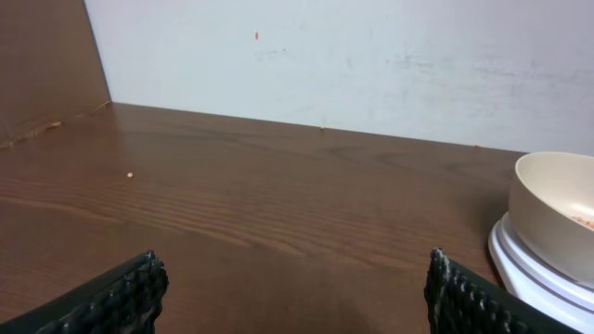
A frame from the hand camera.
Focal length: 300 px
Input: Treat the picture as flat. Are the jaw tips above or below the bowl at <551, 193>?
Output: Below.
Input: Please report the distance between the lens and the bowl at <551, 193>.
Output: About 33.9 cm.
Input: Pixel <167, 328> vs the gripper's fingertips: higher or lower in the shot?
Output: Lower.
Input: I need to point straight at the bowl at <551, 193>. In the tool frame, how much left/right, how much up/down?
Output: 28.7 cm to the right, then 10.3 cm down.
